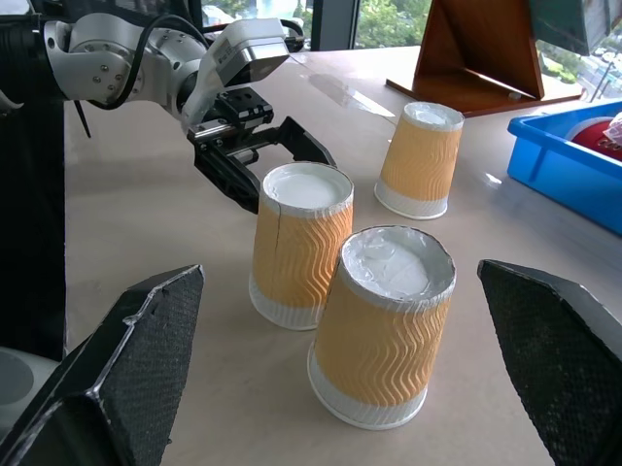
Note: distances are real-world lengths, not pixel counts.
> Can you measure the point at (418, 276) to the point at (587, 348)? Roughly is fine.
0.11 meters
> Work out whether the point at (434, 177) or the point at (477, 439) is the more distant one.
the point at (434, 177)
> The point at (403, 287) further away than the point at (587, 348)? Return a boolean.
true
